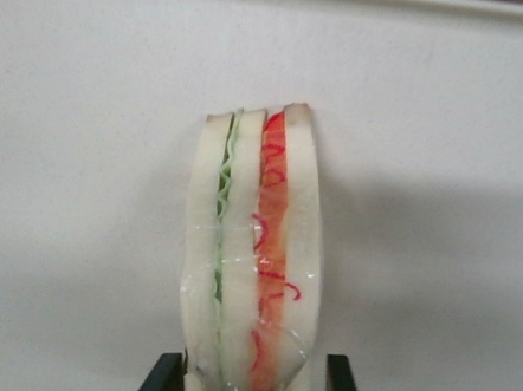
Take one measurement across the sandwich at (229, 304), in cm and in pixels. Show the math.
True size ≈ 4.6 cm
Edge pixels: (180, 304), (320, 304)
Size in pixels = 320 - 180 = 140 px
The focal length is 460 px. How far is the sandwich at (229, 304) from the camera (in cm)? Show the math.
Distance = focal length × true size / size in pixels = 460 × 4.6 / 140 = 15.1 cm
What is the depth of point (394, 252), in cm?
21.7
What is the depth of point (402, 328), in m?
0.227
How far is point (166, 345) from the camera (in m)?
0.237
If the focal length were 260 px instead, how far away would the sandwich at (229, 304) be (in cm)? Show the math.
Distance = focal length × true size / size in pixels = 260 × 4.6 / 140 = 8.5 cm
